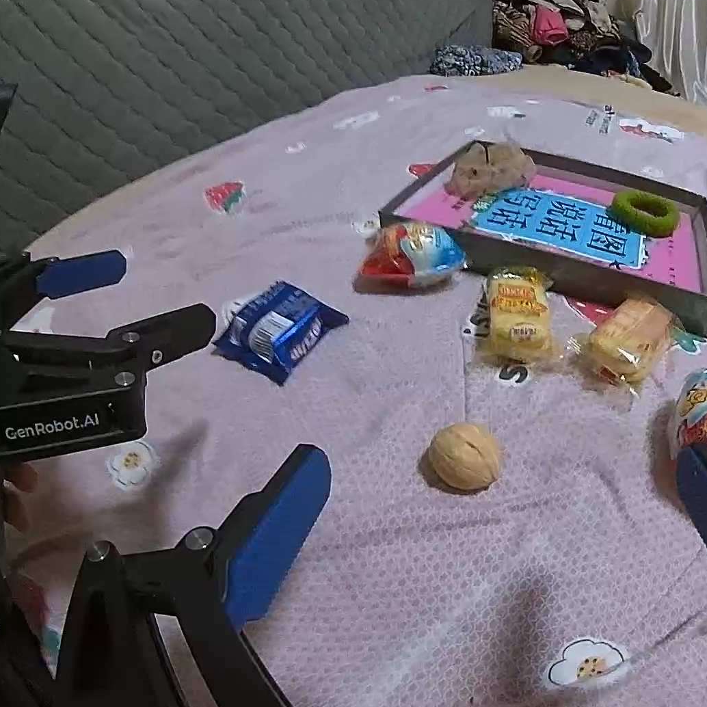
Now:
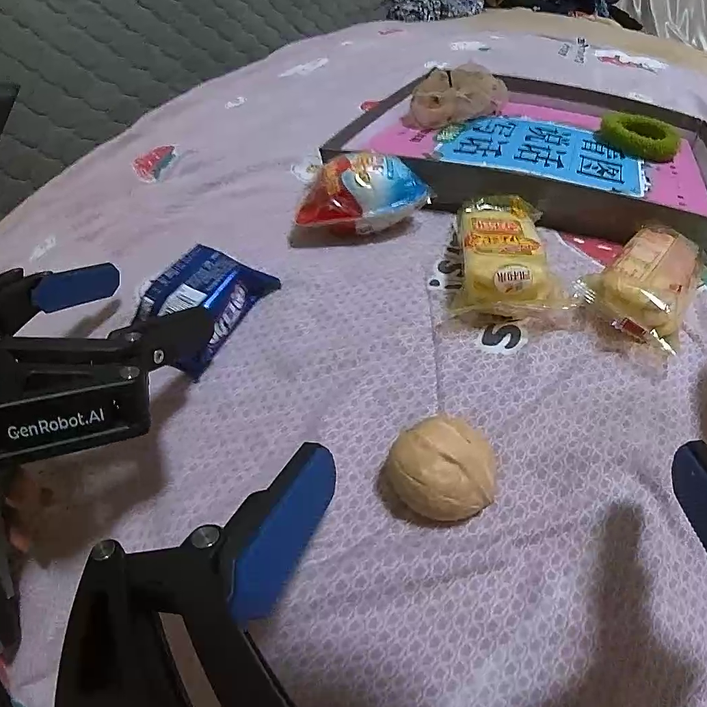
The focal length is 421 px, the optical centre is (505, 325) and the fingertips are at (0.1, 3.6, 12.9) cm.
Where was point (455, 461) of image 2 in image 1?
[475, 447]
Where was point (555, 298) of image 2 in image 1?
[554, 349]
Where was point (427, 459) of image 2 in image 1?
[457, 444]
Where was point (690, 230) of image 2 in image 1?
[670, 299]
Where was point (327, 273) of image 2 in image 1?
[385, 316]
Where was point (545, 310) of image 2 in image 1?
[546, 357]
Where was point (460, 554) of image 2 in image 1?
[472, 510]
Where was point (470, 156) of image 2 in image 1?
[500, 227]
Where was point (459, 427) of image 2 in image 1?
[480, 429]
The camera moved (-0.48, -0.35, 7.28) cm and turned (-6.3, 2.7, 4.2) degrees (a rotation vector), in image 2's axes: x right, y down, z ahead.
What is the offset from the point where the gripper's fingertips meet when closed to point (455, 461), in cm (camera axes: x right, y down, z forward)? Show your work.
Same point in image 1: (475, 447)
Lens distortion: small
Corrected for the turn = (475, 447) rotated by (6.3, -2.7, -4.2) degrees = (463, 401)
Shift in y = 401 - 461 = -60 px
Pixels from centre = 401 - 325 = 76 px
Depth = (focal length * move down - pixels from centre * move ahead) / shift = (421 * (-0.35) - 76 * 7.28) / (-60) = (-147.35 - 553.28) / (-60) = -700.63 / (-60) = 11.7 cm
Right of the camera ≈ -1.5 cm
Down from the camera ≈ 3.9 cm
Offset = (right, down, depth) - fingertips = (-1.5, 3.9, 11.7) - (0.1, 3.6, 12.9) = (-1.6, 0.3, -1.2) cm
Between the fingers? yes
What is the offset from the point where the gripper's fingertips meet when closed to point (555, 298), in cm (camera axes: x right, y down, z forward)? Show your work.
Same point in image 1: (554, 349)
Lens distortion: small
Corrected for the turn = (554, 349) rotated by (6.3, -2.7, -4.2) degrees = (534, 300)
Shift in x = 534 - 555 = -21 px
Pixels from centre = 534 - 505 = 29 px
Depth = (focal length * move right - pixels from centre * move ahead) / shift = (421 * (-0.48) - 29 * 7.28) / (-21) = (-202.08 - 211.12) / (-21) = -413.2 / (-21) = 19.7 cm
Right of the camera = (x - centre x) * depth / focal length = (555 - 505) * 19.7 / 421 = 2.3 cm
Down from the camera = (y - centre y) * depth / focal length = (298 - 325) * 19.7 / 421 = -1.3 cm
Offset = (right, down, depth) - fingertips = (2.3, -1.3, 19.7) - (0.1, 3.6, 12.9) = (2.2, -4.9, 6.8) cm
Between the fingers? no
